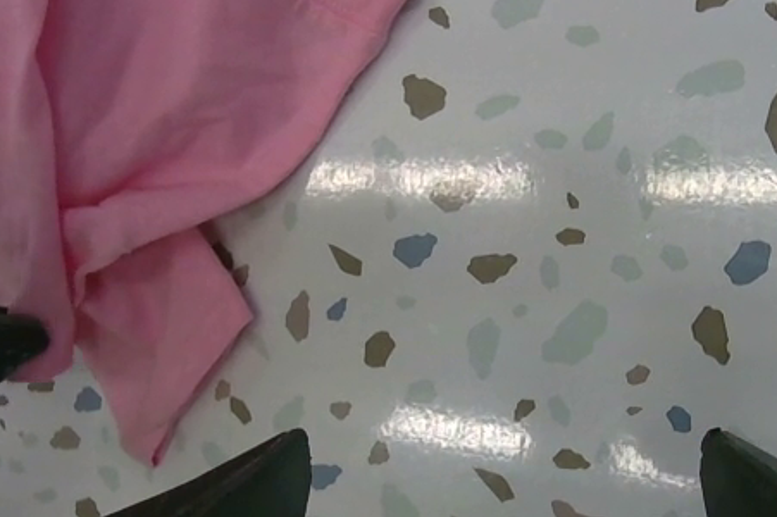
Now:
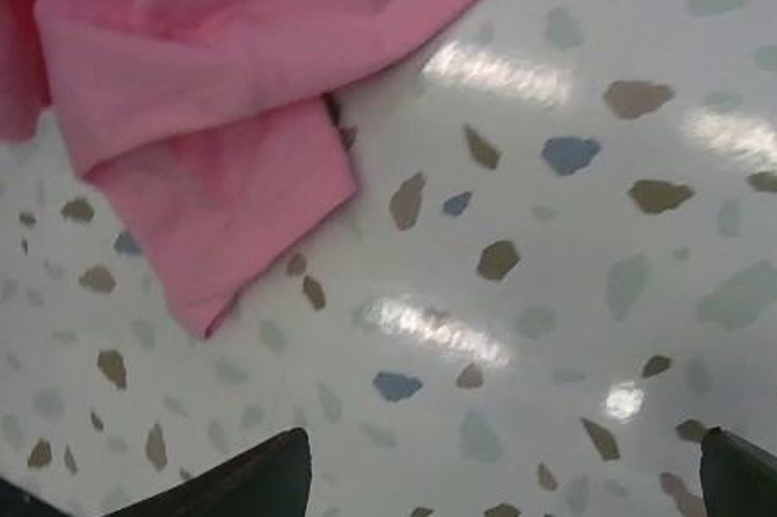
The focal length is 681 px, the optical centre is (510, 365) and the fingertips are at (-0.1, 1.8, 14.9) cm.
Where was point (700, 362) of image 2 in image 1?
[558, 398]
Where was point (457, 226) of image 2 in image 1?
[341, 328]
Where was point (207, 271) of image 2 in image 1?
[147, 404]
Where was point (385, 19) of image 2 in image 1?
[246, 172]
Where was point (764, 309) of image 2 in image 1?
[595, 341]
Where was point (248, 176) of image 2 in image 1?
[166, 318]
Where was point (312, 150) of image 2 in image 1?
[213, 287]
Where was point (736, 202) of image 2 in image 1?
[551, 258]
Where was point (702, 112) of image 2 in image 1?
[508, 193]
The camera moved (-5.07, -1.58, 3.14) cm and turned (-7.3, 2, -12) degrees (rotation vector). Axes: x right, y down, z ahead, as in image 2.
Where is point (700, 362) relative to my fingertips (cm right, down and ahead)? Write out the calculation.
Match in image 1: (558, 398)
Lens distortion: small
Corrected for the turn = (558, 398) rotated by (7.3, -2, 12) degrees = (536, 319)
Disparity in x = 536 - 700 = -164 px
Pixels from centre = 536 - 510 = 26 px
Depth = (focal length × move right - pixels from centre × move ahead) / disparity = (681 × (-5.07) - 26 × 3.14) / (-164) = (-3452.67 - 81.64) / (-164) = -3534.31 / (-164) = 21.6 cm
Right of the camera = (x - centre x) × depth / focal length = (700 - 510) × 21.6 / 681 = 6.0 cm
Down from the camera = (y - centre y) × depth / focal length = (362 - 365) × 21.6 / 681 = -0.1 cm
Offset = (right, down, depth) - fingertips = (6.0, -0.1, 21.6) - (-0.1, 1.8, 14.9) = (6.1, -1.9, 6.7) cm
Is that point where the fingertips would close? no
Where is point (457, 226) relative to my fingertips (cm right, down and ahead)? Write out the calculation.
Match in image 1: (341, 328)
Lens distortion: small
Corrected for the turn = (341, 328) rotated by (7.3, -2, 12) degrees = (333, 202)
Disparity in x = 333 - 457 = -124 px
Pixels from centre = 333 - 510 = -177 px
Depth = (focal length × move right - pixels from centre × move ahead) / disparity = (681 × (-5.07) - (-177) × 3.14) / (-124) = (-3452.67 - (-555.78)) / (-124) = -2896.89 / (-124) = 23.4 cm
Right of the camera = (x - centre x) × depth / focal length = (457 - 510) × 23.4 / 681 = -1.8 cm
Down from the camera = (y - centre y) × depth / focal length = (226 - 365) × 23.4 / 681 = -4.8 cm
Offset = (right, down, depth) - fingertips = (-1.8, -4.8, 23.4) - (-0.1, 1.8, 14.9) = (-1.7, -6.6, 8.5) cm
Is that point where the fingertips would close? no
